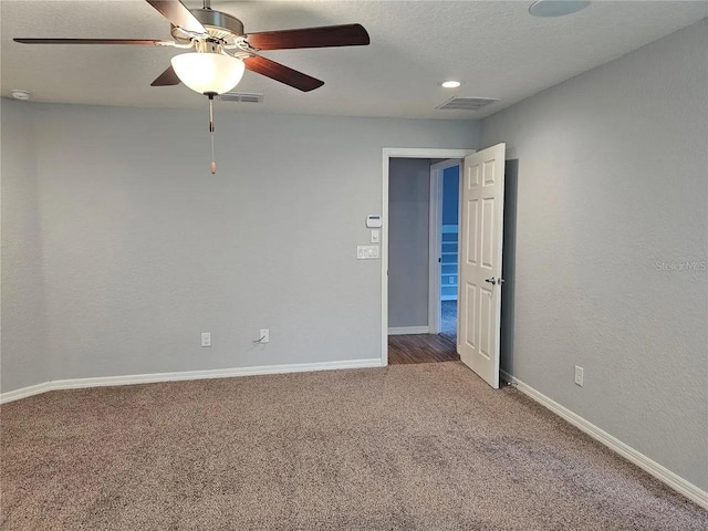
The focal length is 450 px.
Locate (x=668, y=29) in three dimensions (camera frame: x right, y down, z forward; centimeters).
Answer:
(158, -119, 226)

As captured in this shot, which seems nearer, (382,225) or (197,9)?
(197,9)

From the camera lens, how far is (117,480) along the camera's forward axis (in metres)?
2.49

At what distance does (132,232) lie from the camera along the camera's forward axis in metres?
3.86

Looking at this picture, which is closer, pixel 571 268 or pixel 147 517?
pixel 147 517

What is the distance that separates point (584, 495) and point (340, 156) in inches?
124

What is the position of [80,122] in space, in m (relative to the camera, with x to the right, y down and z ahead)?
(-2.26, -1.18, 3.71)

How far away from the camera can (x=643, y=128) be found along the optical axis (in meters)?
2.52

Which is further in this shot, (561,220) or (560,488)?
(561,220)

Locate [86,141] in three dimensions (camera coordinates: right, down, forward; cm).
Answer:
(-222, -103, 373)

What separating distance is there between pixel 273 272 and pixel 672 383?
120 inches

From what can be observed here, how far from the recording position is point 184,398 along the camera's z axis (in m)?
3.62

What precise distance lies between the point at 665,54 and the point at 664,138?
436 millimetres

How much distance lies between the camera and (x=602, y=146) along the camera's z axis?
284 centimetres

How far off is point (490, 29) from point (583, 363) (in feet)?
7.16

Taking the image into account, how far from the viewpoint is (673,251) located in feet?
7.70

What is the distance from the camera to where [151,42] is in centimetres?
178

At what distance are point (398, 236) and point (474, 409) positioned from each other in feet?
8.96

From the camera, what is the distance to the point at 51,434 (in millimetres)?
3037

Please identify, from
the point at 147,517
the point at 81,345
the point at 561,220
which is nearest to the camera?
the point at 147,517

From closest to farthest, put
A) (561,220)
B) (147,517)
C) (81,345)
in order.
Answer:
(147,517)
(561,220)
(81,345)

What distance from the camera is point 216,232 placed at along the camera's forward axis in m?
4.00

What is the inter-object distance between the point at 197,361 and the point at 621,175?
3.60 m
